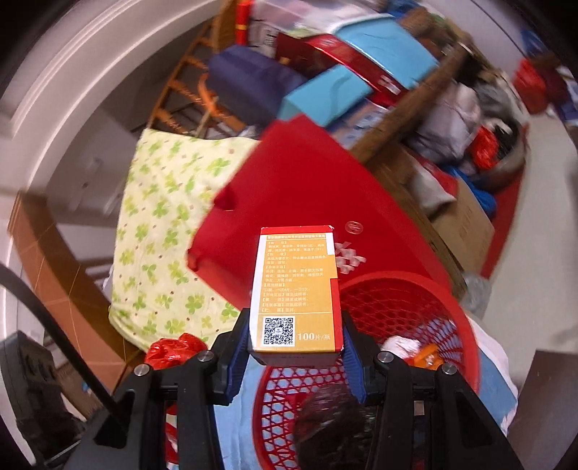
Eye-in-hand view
- Does the orange-and-white cardboard medicine box have a width larger than 3 in? Return JSON.
- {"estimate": false}
- Could you work out the distance between the orange-and-white cardboard medicine box near column 296, row 312 and the basket near column 388, row 304? Measure in inches. A rough figure will do. Return JSON.
- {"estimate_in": 7}
- Which one is deeper in the image, the orange-and-white cardboard medicine box or the basket near column 388, row 304? Return JSON.
- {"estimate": "basket"}
